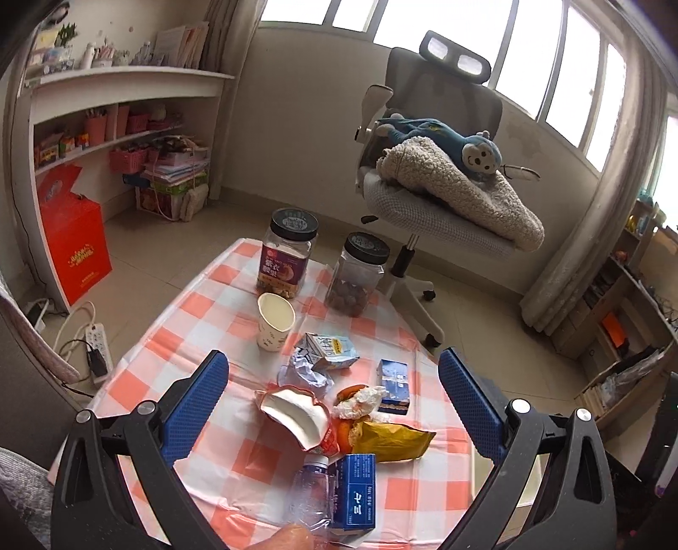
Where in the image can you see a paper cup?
(273, 322)

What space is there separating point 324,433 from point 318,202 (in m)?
1.260

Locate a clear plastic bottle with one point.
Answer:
[312,499]

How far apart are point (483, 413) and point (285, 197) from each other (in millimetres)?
1440

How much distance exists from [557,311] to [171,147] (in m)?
2.242

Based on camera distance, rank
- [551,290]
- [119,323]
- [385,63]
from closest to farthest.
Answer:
[119,323] → [385,63] → [551,290]

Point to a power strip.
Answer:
(98, 343)

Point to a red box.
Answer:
(74, 246)

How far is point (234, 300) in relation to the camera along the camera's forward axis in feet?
1.694

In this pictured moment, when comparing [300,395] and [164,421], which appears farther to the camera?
[300,395]

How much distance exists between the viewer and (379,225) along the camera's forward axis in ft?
4.585

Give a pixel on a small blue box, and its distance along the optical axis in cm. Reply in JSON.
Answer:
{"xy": [394, 385], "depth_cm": 43.9}

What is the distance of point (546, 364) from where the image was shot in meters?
1.065

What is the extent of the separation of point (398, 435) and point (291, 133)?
52.44 inches

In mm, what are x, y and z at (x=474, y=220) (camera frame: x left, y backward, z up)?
(-356, -580, 152)

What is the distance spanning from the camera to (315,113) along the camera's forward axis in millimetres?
1103

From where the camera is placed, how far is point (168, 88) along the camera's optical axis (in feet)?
2.096

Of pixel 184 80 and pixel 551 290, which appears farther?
pixel 551 290

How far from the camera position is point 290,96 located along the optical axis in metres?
1.062

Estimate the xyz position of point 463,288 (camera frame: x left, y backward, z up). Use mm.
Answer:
(-774, -1420, -51)

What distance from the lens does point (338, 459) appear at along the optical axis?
293 mm

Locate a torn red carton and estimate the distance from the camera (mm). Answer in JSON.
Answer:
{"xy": [303, 417], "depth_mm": 286}

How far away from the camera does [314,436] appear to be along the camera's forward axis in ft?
0.891
